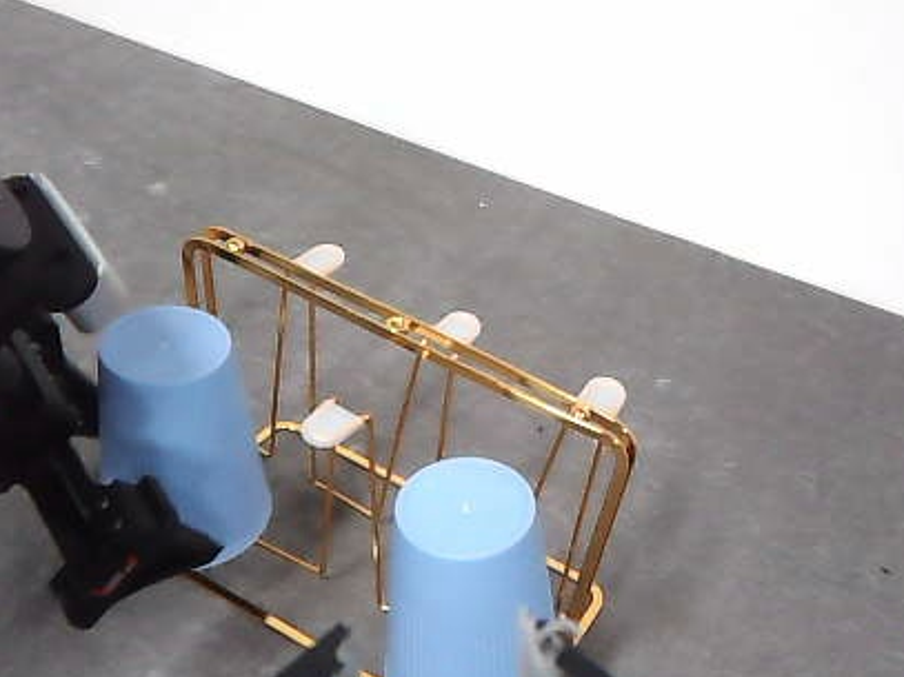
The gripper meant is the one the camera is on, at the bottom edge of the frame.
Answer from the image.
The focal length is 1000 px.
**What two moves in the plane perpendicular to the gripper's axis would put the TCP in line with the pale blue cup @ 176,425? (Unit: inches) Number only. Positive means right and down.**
(-4.5, 2.6)

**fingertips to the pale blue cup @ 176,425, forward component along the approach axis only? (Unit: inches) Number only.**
10.7

